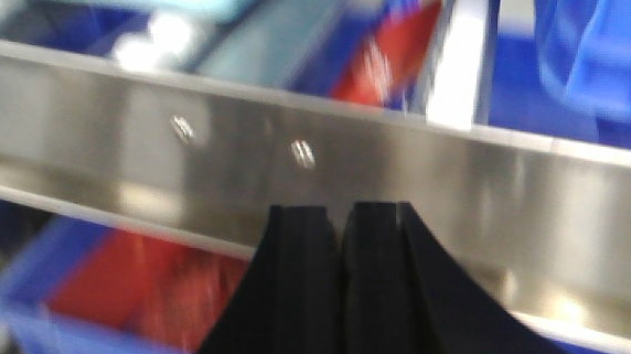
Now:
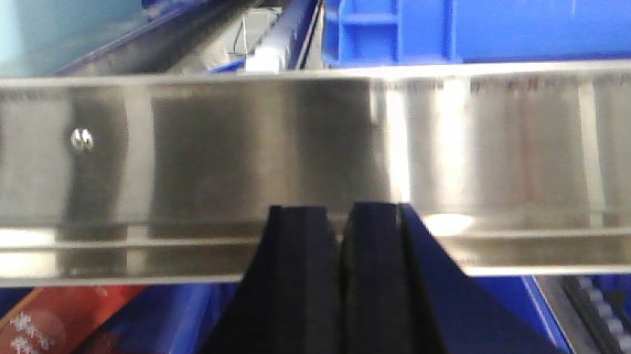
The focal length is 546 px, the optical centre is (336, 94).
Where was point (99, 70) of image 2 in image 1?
[304, 33]
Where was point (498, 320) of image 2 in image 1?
on the gripper
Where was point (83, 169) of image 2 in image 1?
[296, 168]
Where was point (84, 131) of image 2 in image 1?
[303, 139]
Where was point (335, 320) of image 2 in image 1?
on the gripper
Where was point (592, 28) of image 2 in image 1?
out of view
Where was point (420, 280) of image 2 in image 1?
on the gripper
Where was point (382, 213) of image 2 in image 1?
on the gripper
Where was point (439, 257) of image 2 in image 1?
on the gripper
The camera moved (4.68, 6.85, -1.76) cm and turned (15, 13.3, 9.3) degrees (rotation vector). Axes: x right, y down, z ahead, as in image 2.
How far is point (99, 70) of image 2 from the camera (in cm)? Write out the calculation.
Match in image 1: (304, 33)
Lens distortion: small
Corrected for the turn = (304, 33) rotated by (-15, -13.3, -9.3) degrees = (174, 194)
Parallax in y = 194 − 70 = 124 px
Pixels from centre = 194 − 94 = 100 px
Depth = (focal length × move down − pixels from centre × move ahead) / parallax = (546 × 6.85 − 100 × (-1.76)) / 124 = (3740.1 − (-176)) / 124 = 3916.1 / 124 = 31.6 cm
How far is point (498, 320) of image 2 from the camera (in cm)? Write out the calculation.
Match in image 1: it moves with the camera, so can't triangulate
Estimated depth ≈ 7.5 cm
